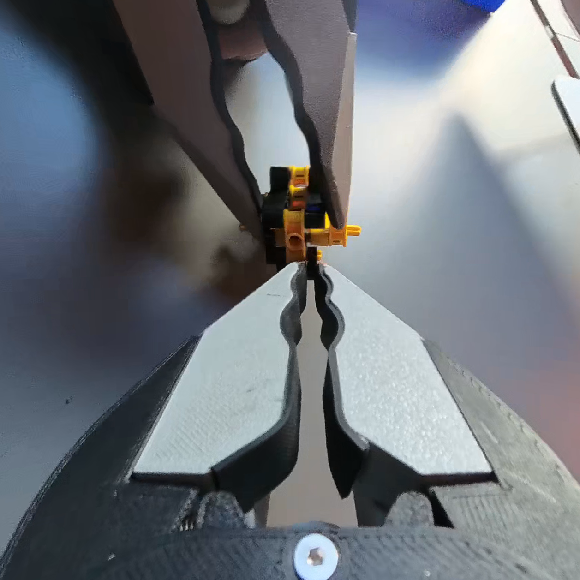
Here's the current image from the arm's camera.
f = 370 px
The surface at 551,497 lies at roughly 57 mm from the camera.
Relative to the camera, the surface at 226,2 sits at a depth of 150 mm.
The surface at 313,103 is at a depth of 128 mm.
Measured from the camera, the closer of the surface at 2,457 and the surface at 369,560 is the surface at 369,560.
Of the surface at 577,454 and the surface at 394,383, the camera is closer to the surface at 394,383.
The distance of the surface at 551,497 from the surface at 394,383 is about 33 mm.
distance from the surface at 226,2 to the surface at 313,103 is roughly 62 mm
